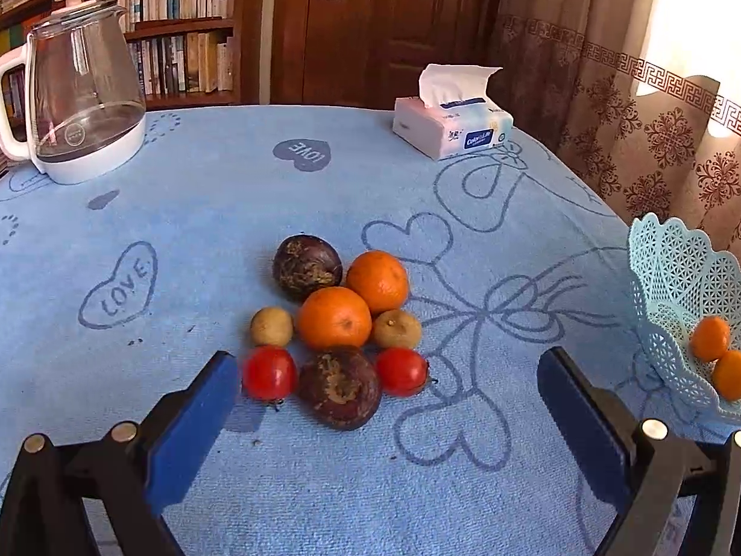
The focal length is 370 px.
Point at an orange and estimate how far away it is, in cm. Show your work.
Pixel: (333, 315)
Endpoints: (296, 322), (370, 313)
Size in the image = √((370 − 296)² + (322 − 313)²) = 75 px
Actual size ≈ 4.0 cm
Distance = focal length × actual size / size in the image = 370 × 4.0 / 75 = 19.7 cm
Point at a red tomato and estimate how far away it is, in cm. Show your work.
Pixel: (404, 371)
Endpoints: (377, 372), (427, 372)
Size in the image = 427 − 377 = 50 px
Actual size ≈ 2.5 cm
Distance = focal length × actual size / size in the image = 370 × 2.5 / 50 = 18.5 cm
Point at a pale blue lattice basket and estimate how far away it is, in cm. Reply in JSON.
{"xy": [688, 279], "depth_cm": 27.5}
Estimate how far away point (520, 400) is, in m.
0.190
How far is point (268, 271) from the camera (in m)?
0.244
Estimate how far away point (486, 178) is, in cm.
38.4
